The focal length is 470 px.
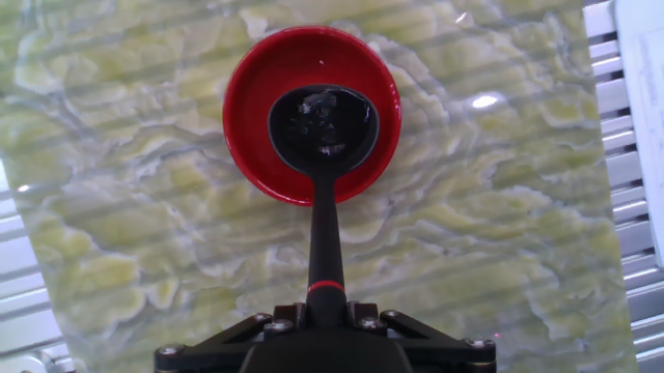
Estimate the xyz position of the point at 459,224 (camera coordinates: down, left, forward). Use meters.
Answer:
(0.045, -0.133, 0.506)

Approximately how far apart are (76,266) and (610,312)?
1.910ft

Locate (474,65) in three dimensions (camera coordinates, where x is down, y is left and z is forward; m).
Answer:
(-0.120, -0.143, 0.483)

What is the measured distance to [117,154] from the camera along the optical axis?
1.553ft

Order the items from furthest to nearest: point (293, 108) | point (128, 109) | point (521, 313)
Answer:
point (521, 313), point (128, 109), point (293, 108)

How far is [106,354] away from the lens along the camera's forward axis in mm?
501

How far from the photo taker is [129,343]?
501mm

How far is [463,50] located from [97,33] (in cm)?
36.2

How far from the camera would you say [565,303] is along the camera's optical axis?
0.526 m

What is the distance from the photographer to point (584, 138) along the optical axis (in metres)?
0.500

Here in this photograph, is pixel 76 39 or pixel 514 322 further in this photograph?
pixel 514 322

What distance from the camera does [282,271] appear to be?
0.501 m

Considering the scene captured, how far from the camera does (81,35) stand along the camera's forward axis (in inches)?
17.93

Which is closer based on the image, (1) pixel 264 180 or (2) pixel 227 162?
(1) pixel 264 180

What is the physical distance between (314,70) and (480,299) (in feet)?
1.003

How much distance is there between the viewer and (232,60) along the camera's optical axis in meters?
0.468

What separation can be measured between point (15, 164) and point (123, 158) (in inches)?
4.18
